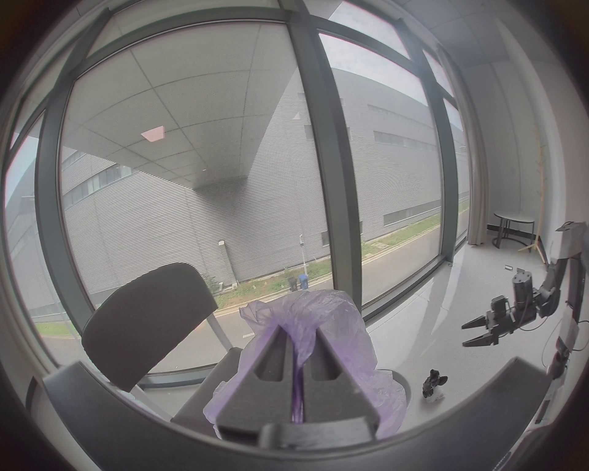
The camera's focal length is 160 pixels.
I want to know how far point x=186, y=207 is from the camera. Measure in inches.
23.3
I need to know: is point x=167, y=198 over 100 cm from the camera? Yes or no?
No
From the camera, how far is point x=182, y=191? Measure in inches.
22.5
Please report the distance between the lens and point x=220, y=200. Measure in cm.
63.4
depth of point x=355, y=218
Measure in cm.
67.5
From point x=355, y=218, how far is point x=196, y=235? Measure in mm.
699
